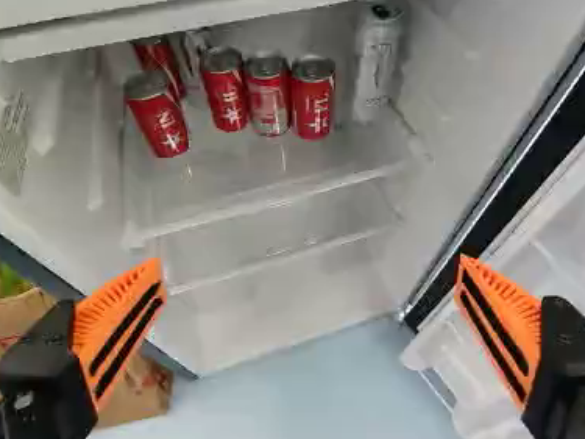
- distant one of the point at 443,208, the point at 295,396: The point at 295,396
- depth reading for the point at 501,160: 37 centimetres
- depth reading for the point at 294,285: 79 centimetres
